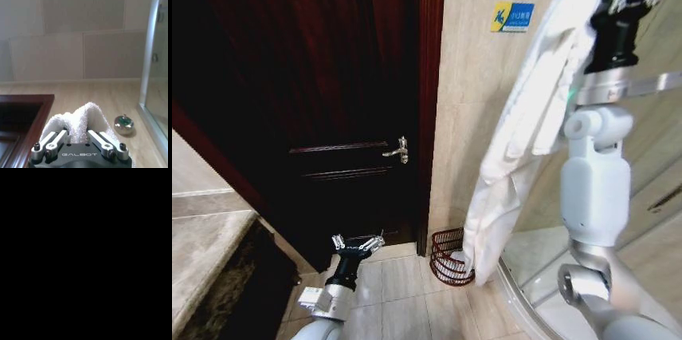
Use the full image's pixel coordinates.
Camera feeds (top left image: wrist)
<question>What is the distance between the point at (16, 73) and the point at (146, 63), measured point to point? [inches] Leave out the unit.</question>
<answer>38</answer>
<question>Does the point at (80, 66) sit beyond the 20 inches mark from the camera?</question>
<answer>yes</answer>
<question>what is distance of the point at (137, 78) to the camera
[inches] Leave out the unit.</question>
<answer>40</answer>
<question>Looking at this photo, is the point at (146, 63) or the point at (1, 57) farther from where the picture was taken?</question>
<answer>point at (1, 57)</answer>
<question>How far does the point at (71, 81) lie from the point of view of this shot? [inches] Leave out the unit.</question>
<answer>42</answer>
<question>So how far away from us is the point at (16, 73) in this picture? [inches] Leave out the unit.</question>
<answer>41</answer>
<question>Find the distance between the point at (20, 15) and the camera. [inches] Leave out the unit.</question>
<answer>36</answer>
